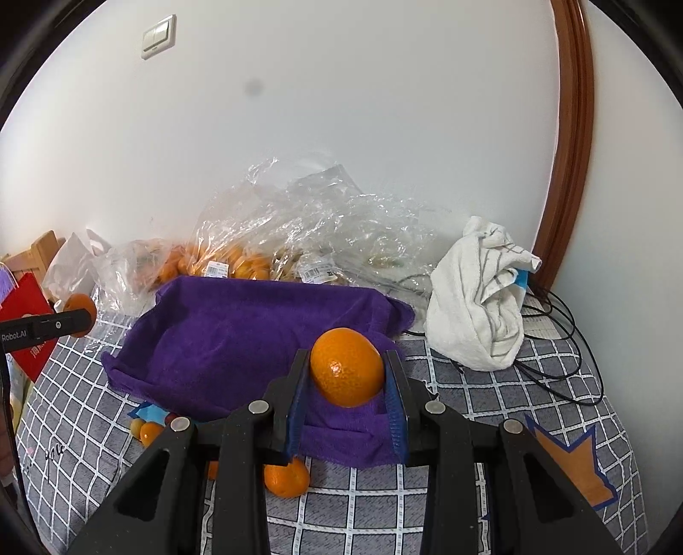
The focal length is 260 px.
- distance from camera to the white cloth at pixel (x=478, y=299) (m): 0.28
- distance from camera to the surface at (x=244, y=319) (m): 0.35
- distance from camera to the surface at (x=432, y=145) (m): 0.38
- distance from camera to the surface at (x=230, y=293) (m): 0.37
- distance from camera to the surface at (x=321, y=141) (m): 0.39
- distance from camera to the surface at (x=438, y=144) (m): 0.38
